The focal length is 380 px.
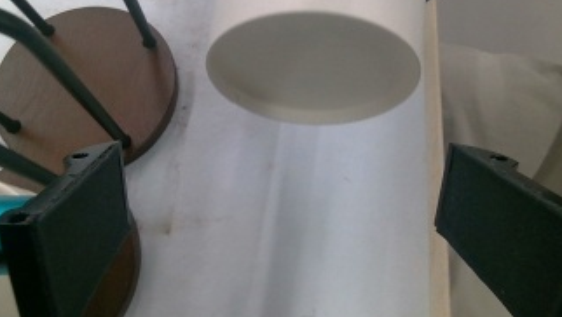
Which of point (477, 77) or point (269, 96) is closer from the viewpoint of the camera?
point (269, 96)

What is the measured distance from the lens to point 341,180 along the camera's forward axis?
8.52 inches

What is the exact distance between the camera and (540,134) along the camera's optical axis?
0.384m

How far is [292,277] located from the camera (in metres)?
0.197

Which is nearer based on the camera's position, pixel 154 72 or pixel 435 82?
pixel 154 72

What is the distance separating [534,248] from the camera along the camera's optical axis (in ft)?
0.249

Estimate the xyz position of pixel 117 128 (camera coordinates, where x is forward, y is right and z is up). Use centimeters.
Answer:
(17.7, -7.9, 1.5)

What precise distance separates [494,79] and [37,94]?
0.400m

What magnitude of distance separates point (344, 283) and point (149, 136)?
13.0 cm

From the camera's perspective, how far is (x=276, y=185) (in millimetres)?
212

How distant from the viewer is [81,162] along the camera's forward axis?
84 millimetres

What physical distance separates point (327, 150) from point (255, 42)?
5.66 inches

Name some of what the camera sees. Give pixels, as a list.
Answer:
- brown wooden stand (82, 79)

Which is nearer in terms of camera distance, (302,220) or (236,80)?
(236,80)

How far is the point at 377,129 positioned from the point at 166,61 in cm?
13.1

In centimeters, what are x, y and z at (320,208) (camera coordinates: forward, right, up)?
(21.0, 2.1, -2.7)

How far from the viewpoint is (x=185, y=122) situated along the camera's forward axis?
22.0 centimetres

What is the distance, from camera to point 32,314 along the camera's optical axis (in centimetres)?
6.4
